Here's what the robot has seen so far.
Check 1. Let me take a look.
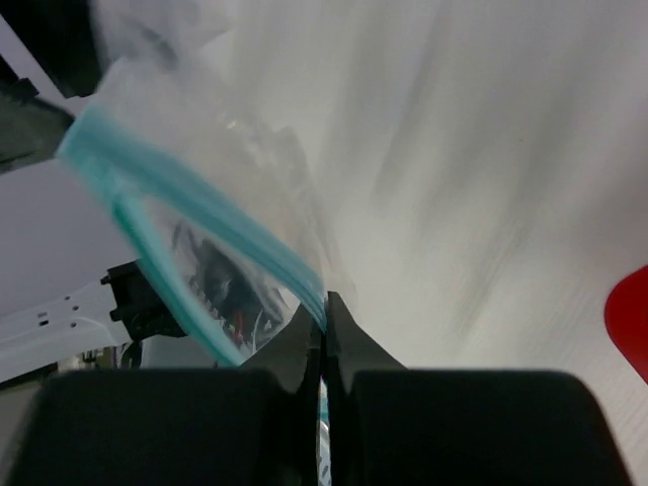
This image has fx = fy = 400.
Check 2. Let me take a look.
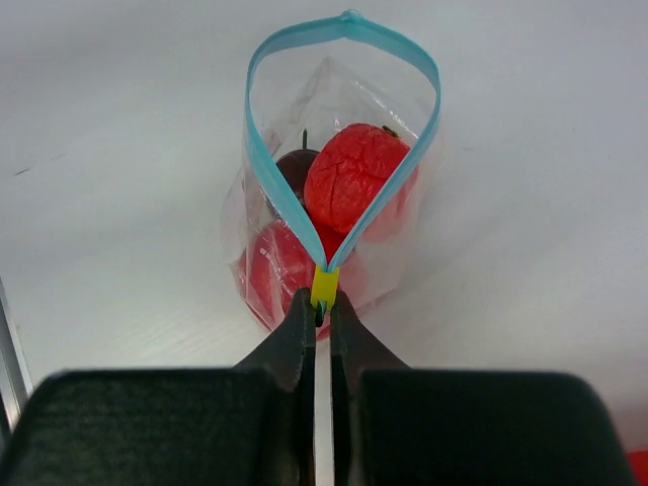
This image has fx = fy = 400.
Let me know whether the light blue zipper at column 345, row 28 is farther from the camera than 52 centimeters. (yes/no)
no

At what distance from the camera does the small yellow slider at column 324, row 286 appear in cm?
12.8 centimeters

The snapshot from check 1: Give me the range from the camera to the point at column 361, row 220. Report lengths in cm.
35.8 centimeters

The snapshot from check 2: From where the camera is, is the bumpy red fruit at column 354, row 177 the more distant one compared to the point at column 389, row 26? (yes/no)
no

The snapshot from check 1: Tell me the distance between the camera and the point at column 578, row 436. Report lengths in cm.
3.1 centimeters

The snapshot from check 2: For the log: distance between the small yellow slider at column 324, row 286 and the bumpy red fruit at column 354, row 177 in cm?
9.6 centimeters

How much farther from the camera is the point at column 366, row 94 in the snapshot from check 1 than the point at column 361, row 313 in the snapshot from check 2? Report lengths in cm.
4.8 centimeters

